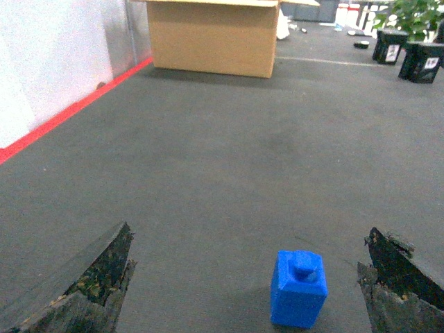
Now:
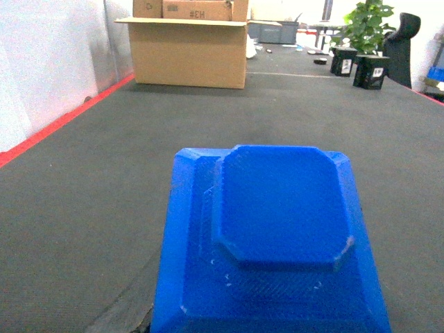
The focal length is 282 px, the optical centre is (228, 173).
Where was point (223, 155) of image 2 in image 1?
moved
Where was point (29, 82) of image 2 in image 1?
[31, 69]
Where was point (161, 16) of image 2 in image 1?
out of view
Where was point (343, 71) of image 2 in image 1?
[387, 59]
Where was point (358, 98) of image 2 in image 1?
[403, 95]
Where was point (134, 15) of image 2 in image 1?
out of view
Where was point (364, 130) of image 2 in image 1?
[408, 139]
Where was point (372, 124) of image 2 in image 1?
[418, 131]
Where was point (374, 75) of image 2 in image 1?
[426, 66]
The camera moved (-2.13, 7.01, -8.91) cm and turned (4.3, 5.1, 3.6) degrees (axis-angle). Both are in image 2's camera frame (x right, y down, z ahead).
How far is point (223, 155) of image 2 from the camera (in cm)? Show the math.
Same point in image 1: it moved, so can't triangulate
Depth by eye ~ 7.0 cm
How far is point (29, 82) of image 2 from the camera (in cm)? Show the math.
Same point in image 1: (31, 69)
Lens distortion: small
With the camera's turn undone = (31, 69) rotated by (-4.3, -5.1, -3.6) degrees = (-9, 100)
Disparity in x = -9 - 29 = -38 px
Pixels from centre = -9 - 228 = -237 px
Depth = (focal length * move right - pixels from centre * move ahead) / disparity = (282 * (-2.13) - (-237) * (-8.91)) / (-38) = (-600.66 - 2111.67) / (-38) = -2712.33 / (-38) = 71.4 cm
